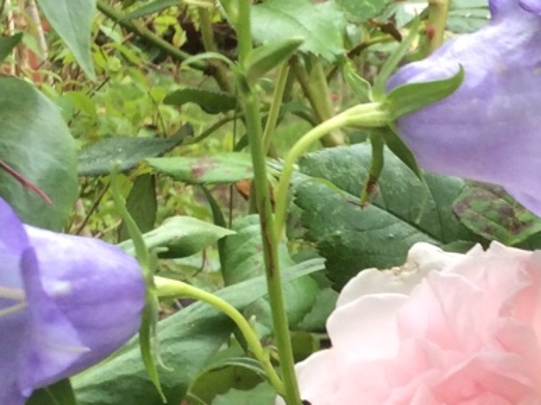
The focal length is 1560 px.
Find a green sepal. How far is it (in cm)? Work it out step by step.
Pixel: (151, 293)
Edges: (112, 176), (162, 400)
Size in pixels = sqrt((162 - 112)^2 + (400 - 176)^2) = 230 px
True size ≈ 3.8 cm
Distance = focal length * true size / size in pixels = 1560 * 3.8 / 230 = 25.8 cm
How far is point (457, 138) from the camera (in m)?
0.28
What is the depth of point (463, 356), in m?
0.28
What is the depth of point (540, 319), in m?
0.28
